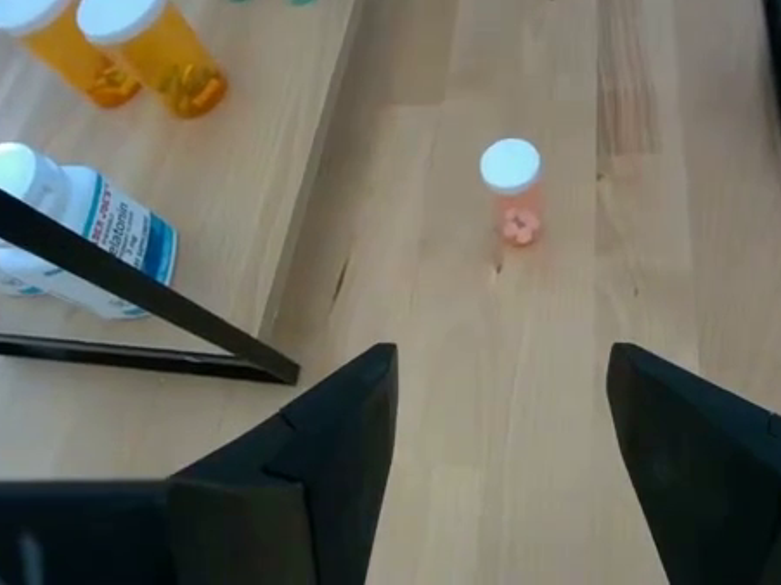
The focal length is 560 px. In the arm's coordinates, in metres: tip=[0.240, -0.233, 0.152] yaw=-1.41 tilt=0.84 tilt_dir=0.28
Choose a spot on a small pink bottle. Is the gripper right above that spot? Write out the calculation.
Small pink bottle: pixel (509, 187)
Spot straight below the gripper: (523, 488)
Gap right in the picture: about 0.003 m
Gap up in the picture: about 0.115 m
Picture right, in the arm's axes = (cos(yaw), sin(yaw)) = (cos(-1.41), sin(-1.41)) = (0.160, -0.987)
Picture up, in the arm's axes = (-sin(yaw), cos(yaw)) = (0.987, 0.160)
Move = gap right * picture right + gap up * picture up = 0.003 * (0.160, -0.987) + 0.115 * (0.987, 0.160) = (0.114, 0.015) m
Goal = tip + move = (0.240, -0.233) + (0.114, 0.015) = (0.354, -0.218) m
Length of the move = sqrt(0.114^2 + 0.015^2) = 0.115 m
Lined up (within 0.02 m)? 0.115 >= 0.02, so no
